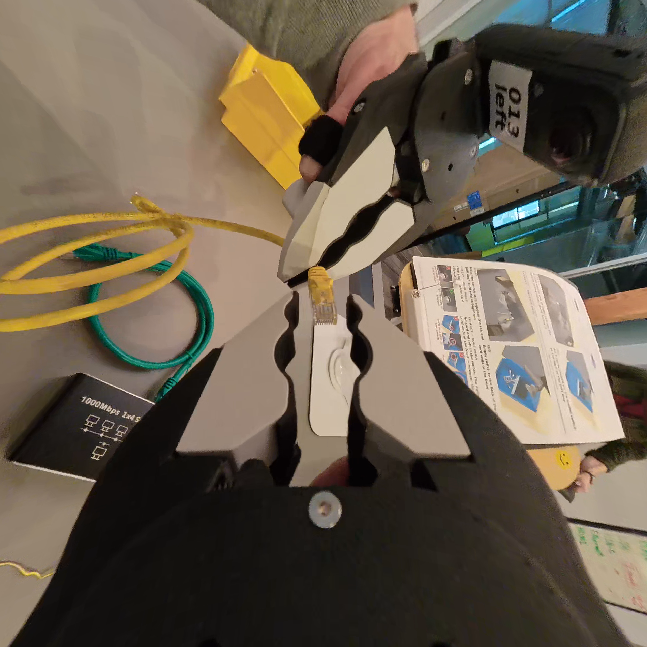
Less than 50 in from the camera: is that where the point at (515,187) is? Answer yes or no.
No.
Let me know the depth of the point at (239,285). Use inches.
14.6
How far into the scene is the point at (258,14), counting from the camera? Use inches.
6.8
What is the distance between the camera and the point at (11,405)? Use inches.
7.5
